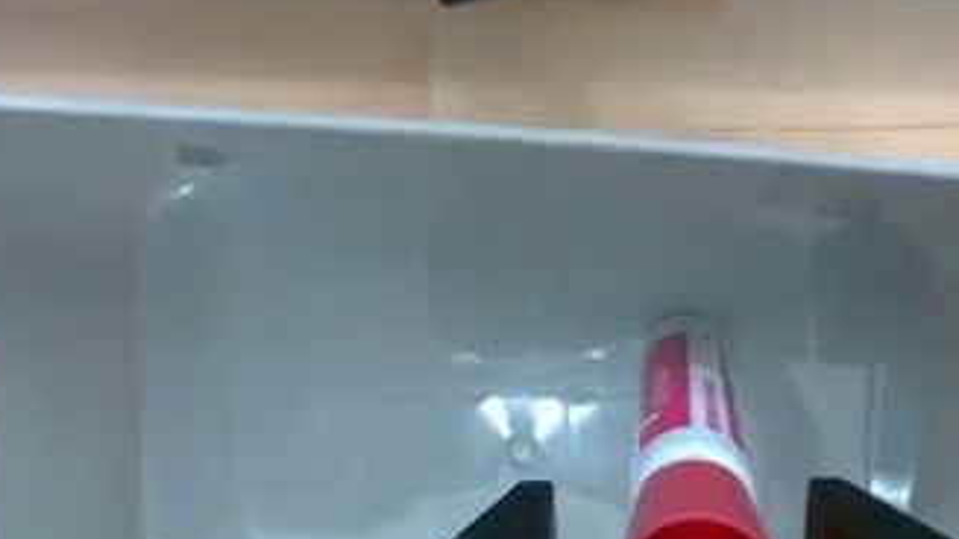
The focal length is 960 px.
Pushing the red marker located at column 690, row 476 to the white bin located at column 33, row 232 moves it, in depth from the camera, farther
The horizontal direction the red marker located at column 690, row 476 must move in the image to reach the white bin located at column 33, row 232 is left.
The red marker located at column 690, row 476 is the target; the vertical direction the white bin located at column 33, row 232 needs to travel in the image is down.
